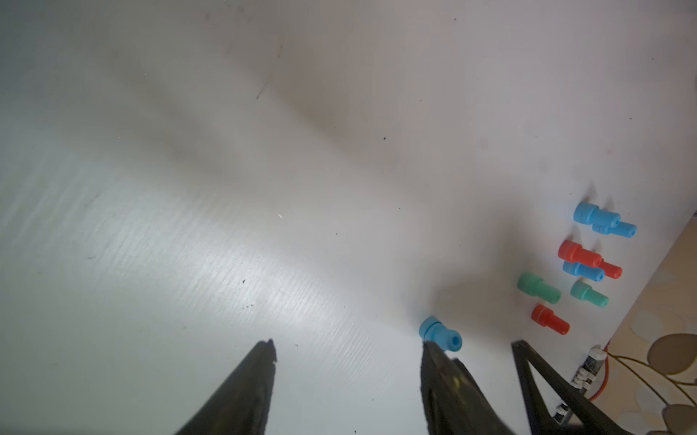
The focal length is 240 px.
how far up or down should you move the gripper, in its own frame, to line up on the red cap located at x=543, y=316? down: 19.2 cm
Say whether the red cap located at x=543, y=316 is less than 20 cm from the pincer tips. no
